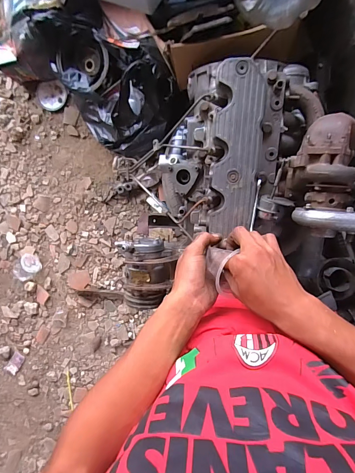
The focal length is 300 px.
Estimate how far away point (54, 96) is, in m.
1.30
